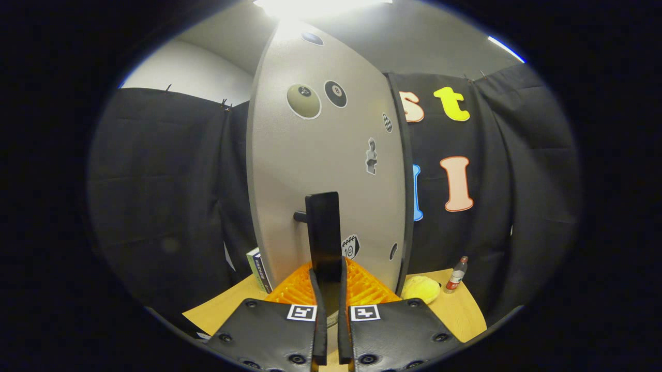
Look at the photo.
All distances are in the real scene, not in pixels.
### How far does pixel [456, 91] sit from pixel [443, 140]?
About 39.2cm, straight-line.

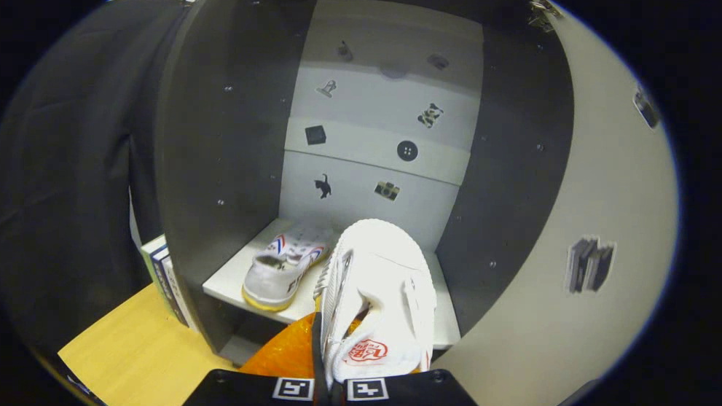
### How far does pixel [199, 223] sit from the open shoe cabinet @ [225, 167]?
About 8.7cm, straight-line.

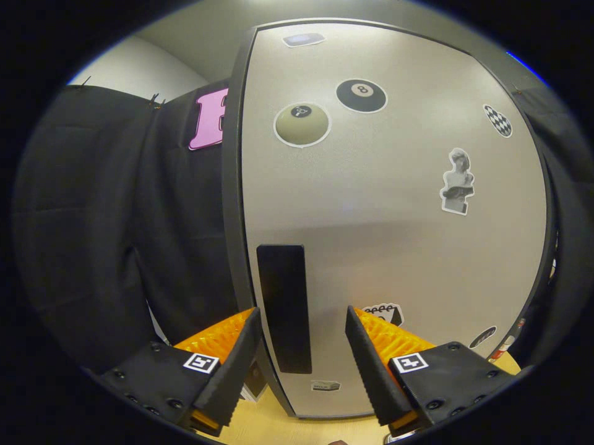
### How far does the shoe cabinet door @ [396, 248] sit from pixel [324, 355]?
About 13.3cm, straight-line.

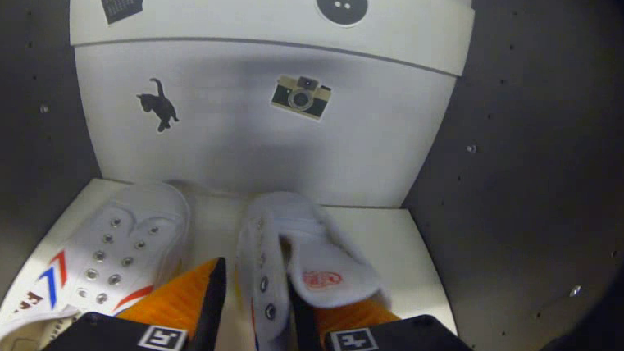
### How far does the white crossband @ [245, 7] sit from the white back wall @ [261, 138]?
About 12.6cm, straight-line.

